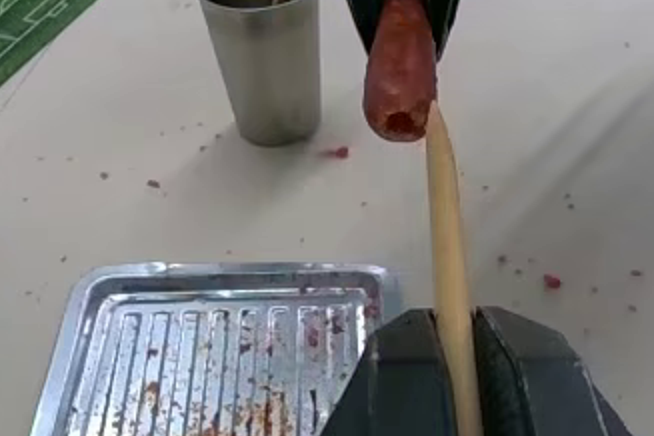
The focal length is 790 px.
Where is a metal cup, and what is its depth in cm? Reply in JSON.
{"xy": [265, 43], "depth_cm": 35.8}
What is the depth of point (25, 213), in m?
0.379
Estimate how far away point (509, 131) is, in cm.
40.8
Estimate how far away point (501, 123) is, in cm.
41.4
